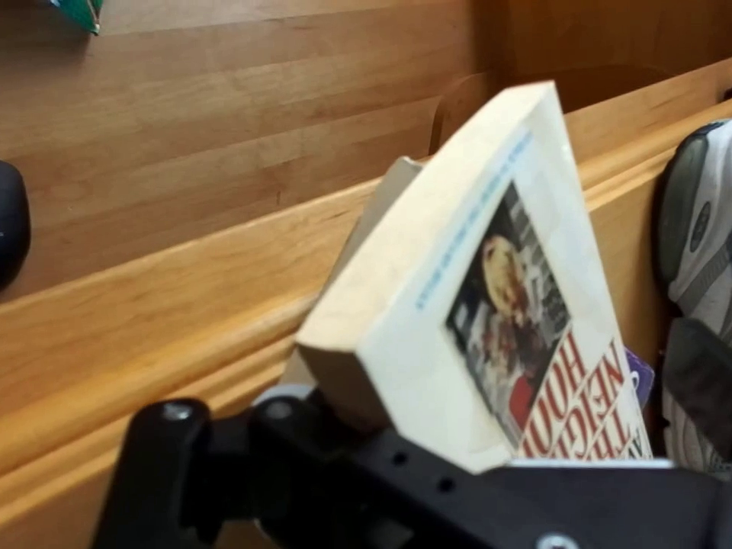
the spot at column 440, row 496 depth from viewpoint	8 cm
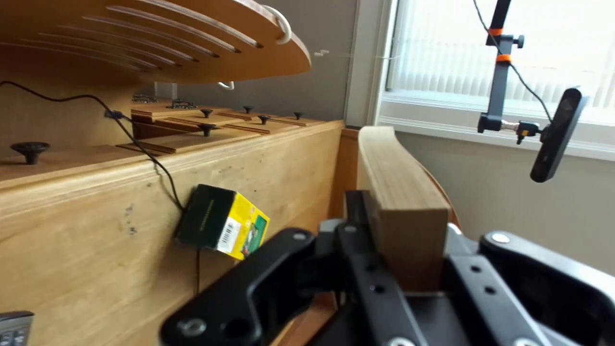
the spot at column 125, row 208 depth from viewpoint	35 cm
